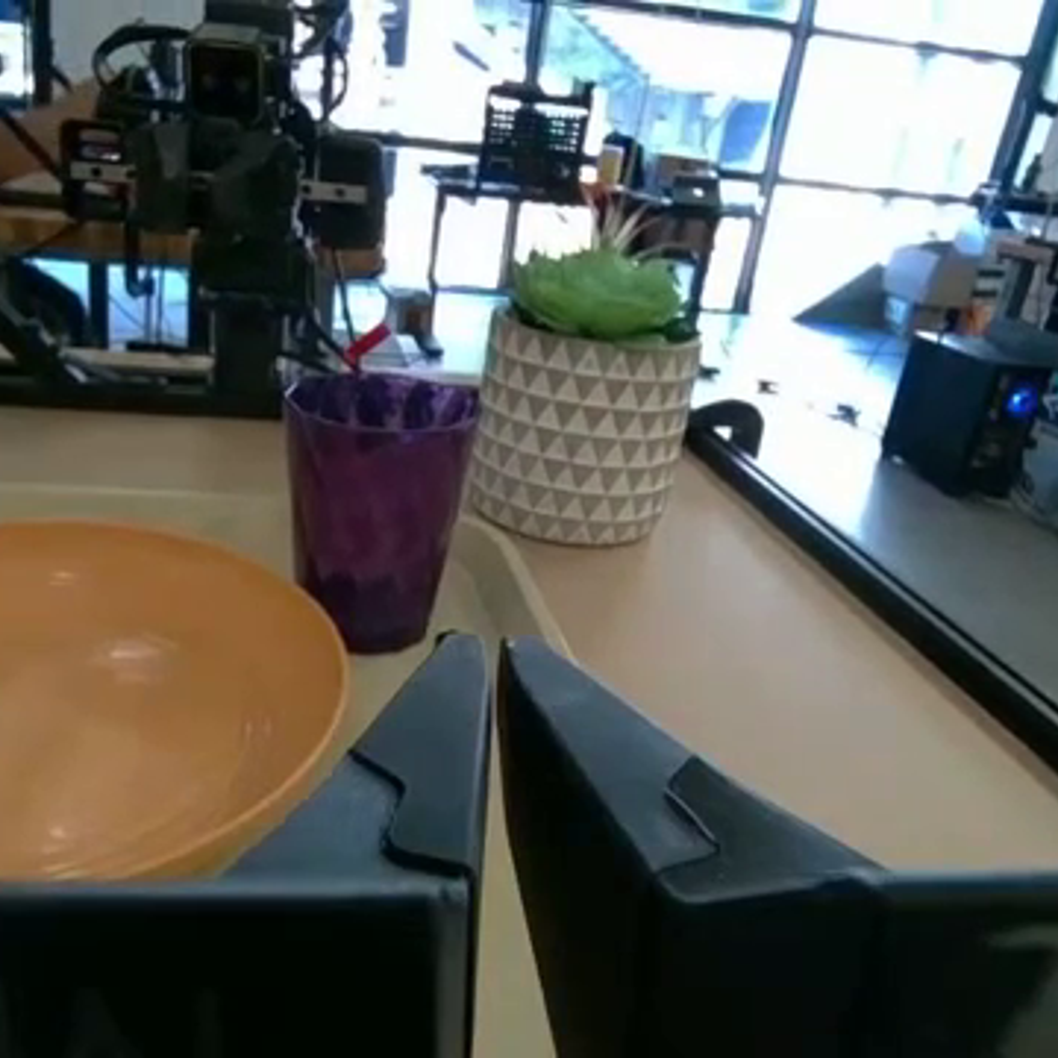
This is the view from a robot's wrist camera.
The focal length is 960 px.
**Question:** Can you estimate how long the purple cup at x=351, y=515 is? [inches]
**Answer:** 5.2 inches

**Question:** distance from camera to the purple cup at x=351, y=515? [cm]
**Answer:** 42.7 centimeters

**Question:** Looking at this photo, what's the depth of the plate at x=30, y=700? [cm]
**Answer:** 40.0 centimeters

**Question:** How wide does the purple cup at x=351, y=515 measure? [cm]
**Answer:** 7.4 centimeters

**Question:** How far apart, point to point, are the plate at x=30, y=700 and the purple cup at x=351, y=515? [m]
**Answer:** 0.156 meters

